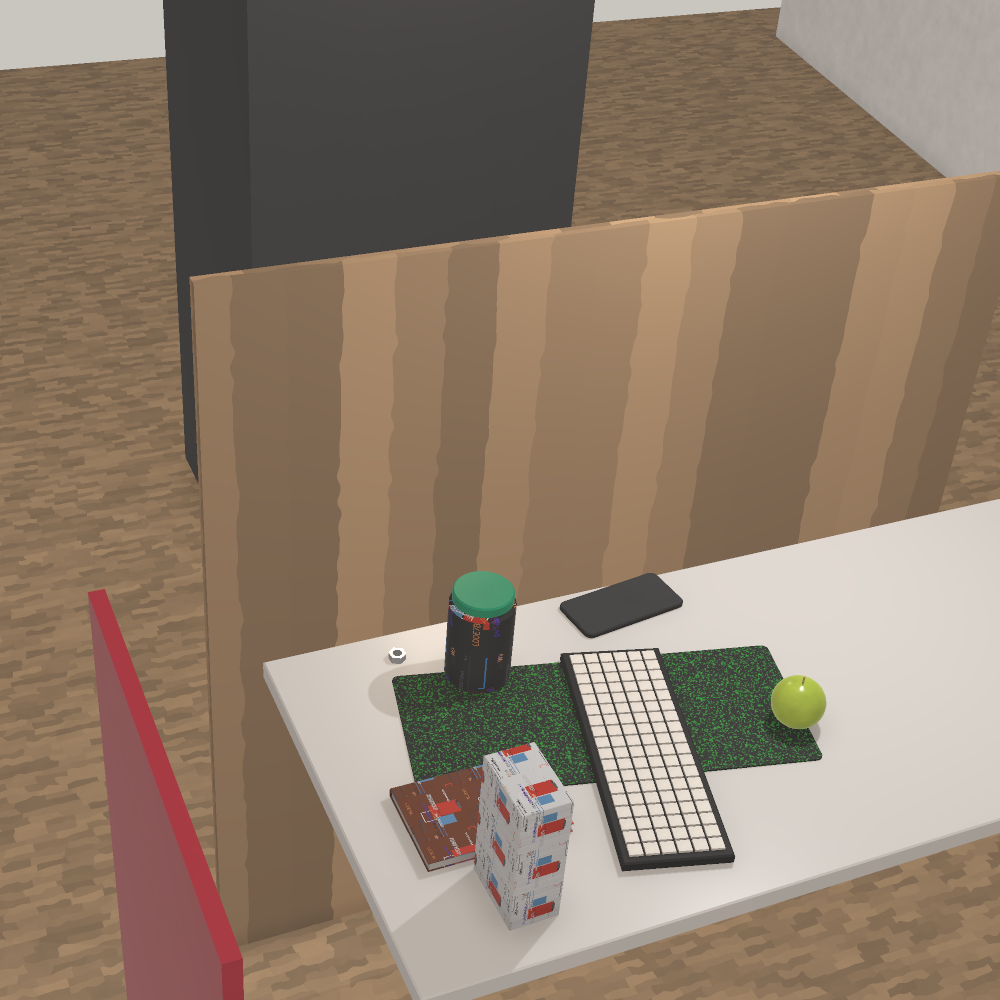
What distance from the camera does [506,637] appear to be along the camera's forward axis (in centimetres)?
198.7

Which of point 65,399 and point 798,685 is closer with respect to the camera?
point 798,685

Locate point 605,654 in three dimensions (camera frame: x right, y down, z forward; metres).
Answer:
(0.135, 0.198, 2.085)

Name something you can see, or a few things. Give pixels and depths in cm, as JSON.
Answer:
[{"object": "keyboard", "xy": [644, 761], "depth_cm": 193.1}, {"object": "phone", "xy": [620, 605], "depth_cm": 218.3}]

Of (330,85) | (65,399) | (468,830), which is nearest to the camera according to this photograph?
(468,830)

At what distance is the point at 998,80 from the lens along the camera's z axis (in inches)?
205.01

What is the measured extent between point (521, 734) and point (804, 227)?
2.841 feet

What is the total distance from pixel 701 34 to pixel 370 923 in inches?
185.40

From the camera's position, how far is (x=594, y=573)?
2555 millimetres

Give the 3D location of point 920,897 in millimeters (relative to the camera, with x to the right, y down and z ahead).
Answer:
(752, 711, 2908)

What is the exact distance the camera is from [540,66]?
2968 mm

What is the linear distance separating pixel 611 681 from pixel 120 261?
301.2cm

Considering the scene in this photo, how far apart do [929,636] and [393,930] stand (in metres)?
0.878

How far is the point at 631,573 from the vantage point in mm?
2590

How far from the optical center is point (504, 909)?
1.731m

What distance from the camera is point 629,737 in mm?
1963

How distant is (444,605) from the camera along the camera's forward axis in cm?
246.2

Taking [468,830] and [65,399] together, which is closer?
[468,830]
